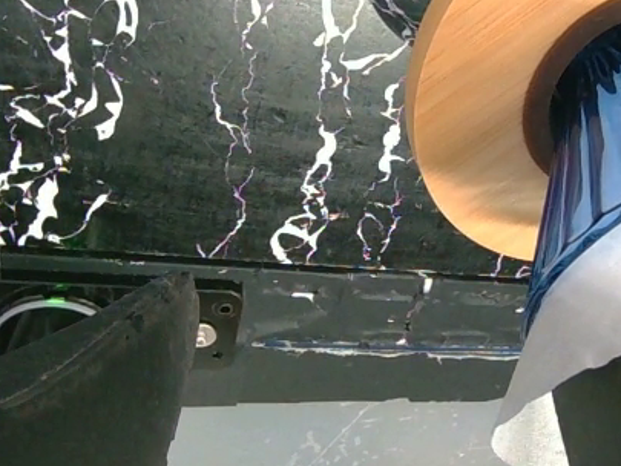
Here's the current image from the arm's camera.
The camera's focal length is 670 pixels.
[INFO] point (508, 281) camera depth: 424 millimetres
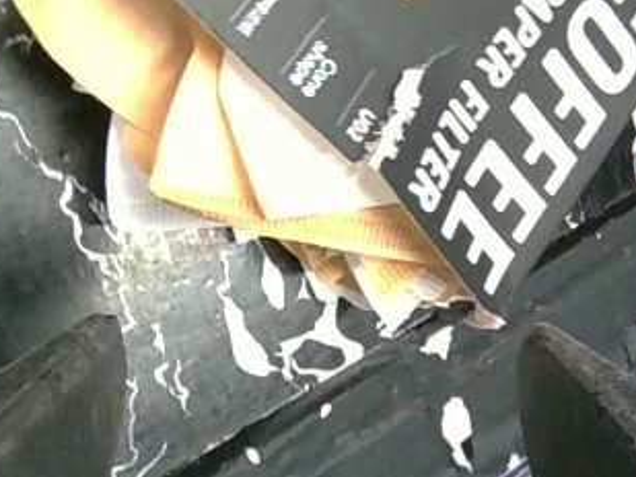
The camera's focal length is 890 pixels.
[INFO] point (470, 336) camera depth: 301 millimetres
